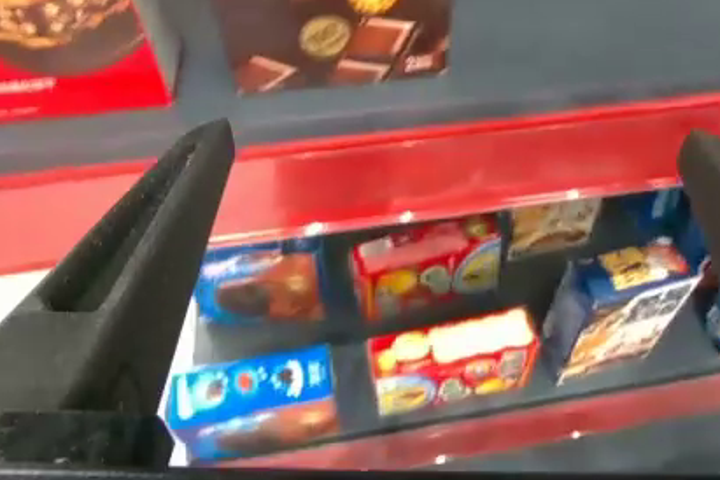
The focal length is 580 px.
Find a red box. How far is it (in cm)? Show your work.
Location: (463, 360)
Endpoints: (373, 378), (538, 344)
Apparent size = sqrt((538 - 373)^2 + (378 - 344)^2) = 168 px
True size: about 15.1 cm
Distance from the camera = focal length * true size / apparent size = 580 * 15.1 / 168 = 52.1 cm
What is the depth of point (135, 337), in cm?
8.1
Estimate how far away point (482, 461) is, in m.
0.58
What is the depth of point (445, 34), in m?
0.24
